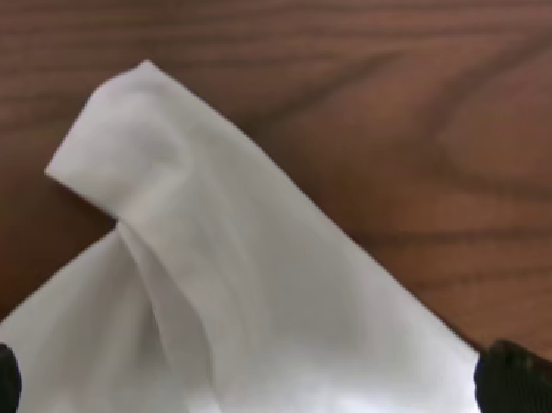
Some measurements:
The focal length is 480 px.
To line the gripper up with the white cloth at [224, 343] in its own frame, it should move 1 cm left and 3 cm down.
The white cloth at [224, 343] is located 4 cm from the end effector's fingertips.
